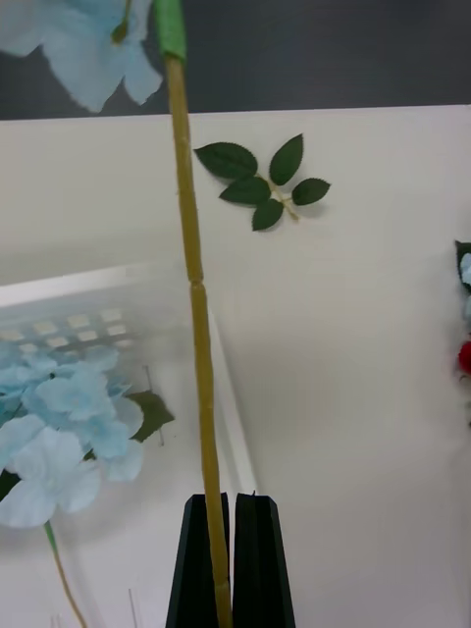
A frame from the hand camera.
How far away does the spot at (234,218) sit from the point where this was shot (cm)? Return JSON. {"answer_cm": 42.8}
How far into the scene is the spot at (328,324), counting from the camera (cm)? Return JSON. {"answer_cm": 41.7}
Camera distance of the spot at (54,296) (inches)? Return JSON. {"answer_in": 9.9}
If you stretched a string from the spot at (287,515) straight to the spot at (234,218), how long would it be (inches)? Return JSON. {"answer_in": 12.1}
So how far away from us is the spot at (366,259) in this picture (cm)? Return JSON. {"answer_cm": 44.7}
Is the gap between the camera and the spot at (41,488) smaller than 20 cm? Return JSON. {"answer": false}
